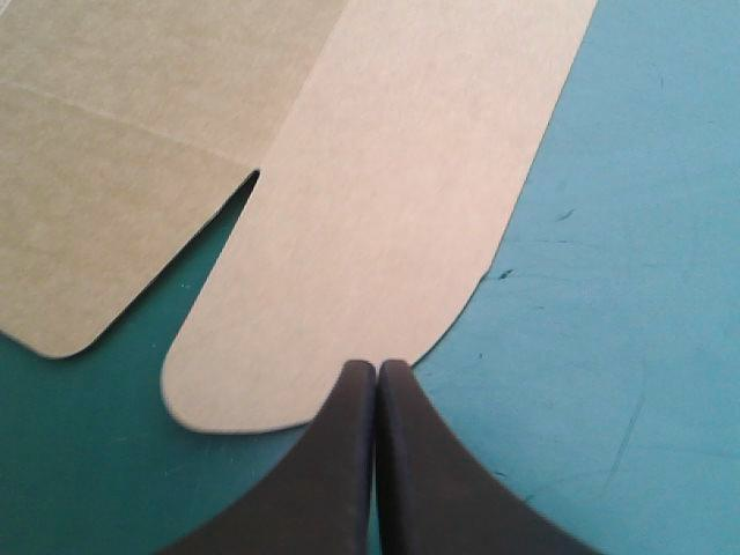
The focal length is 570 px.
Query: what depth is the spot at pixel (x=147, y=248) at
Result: The z-distance from the camera to the spot at pixel (x=147, y=248) is 23.6cm.
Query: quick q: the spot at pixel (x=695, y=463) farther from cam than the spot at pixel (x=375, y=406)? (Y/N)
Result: Y.
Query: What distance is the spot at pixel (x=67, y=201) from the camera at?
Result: The spot at pixel (x=67, y=201) sits 24.7cm from the camera.
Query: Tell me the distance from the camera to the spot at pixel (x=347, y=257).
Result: Looking through the camera, the spot at pixel (x=347, y=257) is about 22.2cm away.
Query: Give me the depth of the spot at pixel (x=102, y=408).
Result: The camera sees the spot at pixel (x=102, y=408) at a depth of 21.8cm.
